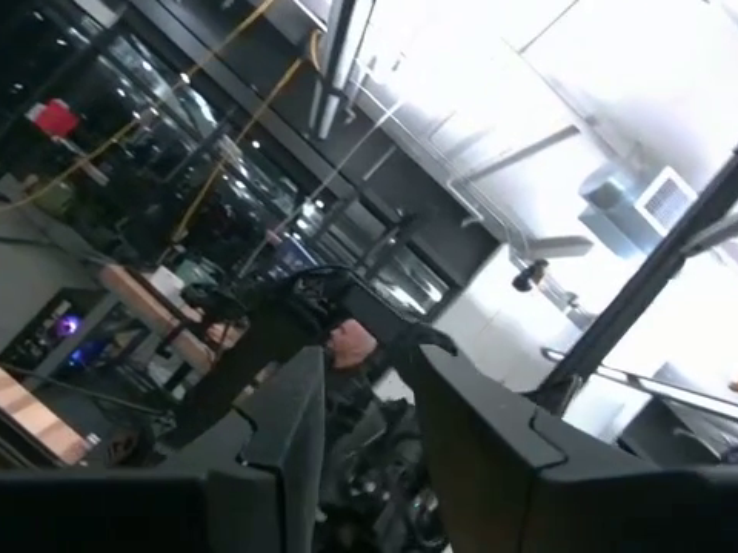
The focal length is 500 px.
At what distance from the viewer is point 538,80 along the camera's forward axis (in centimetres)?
303.5

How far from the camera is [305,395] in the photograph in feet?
0.257

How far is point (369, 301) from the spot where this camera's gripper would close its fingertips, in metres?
0.421

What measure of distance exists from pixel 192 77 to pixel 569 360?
4.546 m

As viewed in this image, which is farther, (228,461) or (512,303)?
(512,303)

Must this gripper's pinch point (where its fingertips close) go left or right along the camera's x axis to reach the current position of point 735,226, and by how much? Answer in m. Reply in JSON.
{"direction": "right", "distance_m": 0.465}

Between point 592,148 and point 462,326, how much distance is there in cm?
189.2

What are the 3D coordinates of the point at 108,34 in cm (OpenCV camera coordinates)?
(-235.2, -218.4, 429.9)

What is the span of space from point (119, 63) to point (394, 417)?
4.908 metres

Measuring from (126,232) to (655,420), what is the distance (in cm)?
488.5

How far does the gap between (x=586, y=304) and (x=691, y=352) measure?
1006mm

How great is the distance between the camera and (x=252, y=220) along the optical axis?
4414mm

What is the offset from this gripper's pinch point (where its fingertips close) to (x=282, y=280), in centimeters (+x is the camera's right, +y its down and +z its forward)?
(-11.0, -1.5, 49.8)

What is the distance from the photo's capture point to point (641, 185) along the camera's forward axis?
295.6 centimetres

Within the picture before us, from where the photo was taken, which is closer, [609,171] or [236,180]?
[609,171]

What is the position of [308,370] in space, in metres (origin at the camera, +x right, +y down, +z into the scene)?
(-0.011, 0.017, 0.090)

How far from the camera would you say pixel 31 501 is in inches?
1.28

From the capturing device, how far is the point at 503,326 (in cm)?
460.6

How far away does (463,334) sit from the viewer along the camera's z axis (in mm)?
4550

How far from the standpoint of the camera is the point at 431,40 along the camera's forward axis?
3.388 m

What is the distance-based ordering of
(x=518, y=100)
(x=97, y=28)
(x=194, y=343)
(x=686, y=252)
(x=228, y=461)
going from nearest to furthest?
(x=228, y=461) → (x=686, y=252) → (x=194, y=343) → (x=518, y=100) → (x=97, y=28)

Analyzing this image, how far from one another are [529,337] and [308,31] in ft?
11.251

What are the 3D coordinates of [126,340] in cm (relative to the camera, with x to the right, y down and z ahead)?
(-137.8, 36.3, 271.7)

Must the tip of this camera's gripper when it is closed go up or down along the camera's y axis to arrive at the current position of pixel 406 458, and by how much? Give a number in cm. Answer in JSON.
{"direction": "down", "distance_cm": 12.0}

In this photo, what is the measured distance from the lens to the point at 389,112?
14.519 feet

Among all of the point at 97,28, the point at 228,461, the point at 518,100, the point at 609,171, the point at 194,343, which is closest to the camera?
the point at 228,461

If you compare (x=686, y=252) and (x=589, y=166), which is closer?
(x=686, y=252)
